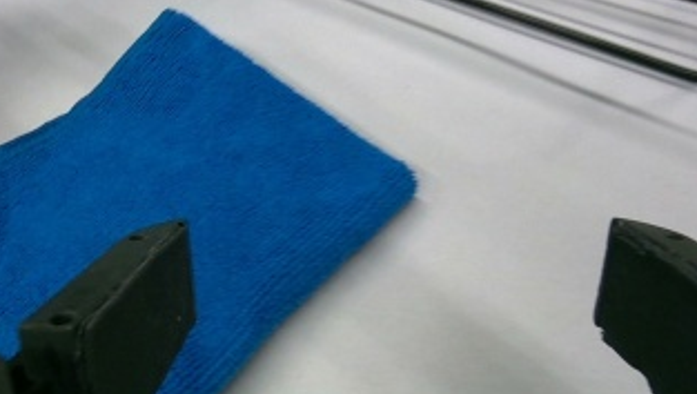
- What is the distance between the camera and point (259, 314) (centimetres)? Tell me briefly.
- Point (259, 314) appears at a camera distance of 15.2cm.
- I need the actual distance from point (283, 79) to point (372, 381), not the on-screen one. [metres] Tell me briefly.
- A string stretched from point (283, 79) to point (372, 381) would measure 0.148m.
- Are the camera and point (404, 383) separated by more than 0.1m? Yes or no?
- Yes
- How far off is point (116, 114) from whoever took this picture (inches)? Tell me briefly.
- From where the picture was taken, point (116, 114) is about 8.8in away.
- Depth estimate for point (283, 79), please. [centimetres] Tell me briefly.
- From the viewpoint of this photo, point (283, 79) is 23.2cm away.
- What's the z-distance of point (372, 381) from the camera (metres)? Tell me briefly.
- Point (372, 381) has a depth from the camera of 0.142m.
